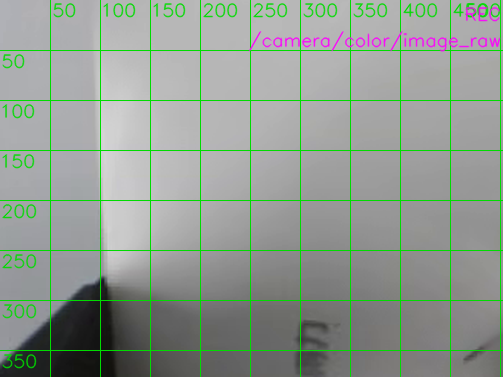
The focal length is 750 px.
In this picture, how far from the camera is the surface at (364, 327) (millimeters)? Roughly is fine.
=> 109 mm, roughly.
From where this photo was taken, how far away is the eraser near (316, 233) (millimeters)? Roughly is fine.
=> Its depth is about 107 mm.
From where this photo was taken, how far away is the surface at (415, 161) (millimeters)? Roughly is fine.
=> Depth: 103 mm.
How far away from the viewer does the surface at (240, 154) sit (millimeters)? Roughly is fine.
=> Looks like 107 mm.
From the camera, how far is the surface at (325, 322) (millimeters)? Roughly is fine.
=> Approximately 110 mm.
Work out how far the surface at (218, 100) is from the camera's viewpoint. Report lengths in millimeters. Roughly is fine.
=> It's roughly 106 mm from the lens.
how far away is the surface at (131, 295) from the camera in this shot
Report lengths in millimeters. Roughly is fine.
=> It's roughly 114 mm from the lens.
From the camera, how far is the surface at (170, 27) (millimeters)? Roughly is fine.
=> The camera is 105 mm from the surface at (170, 27).
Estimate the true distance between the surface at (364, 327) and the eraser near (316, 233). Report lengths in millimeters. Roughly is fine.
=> Estimated: 16 mm.
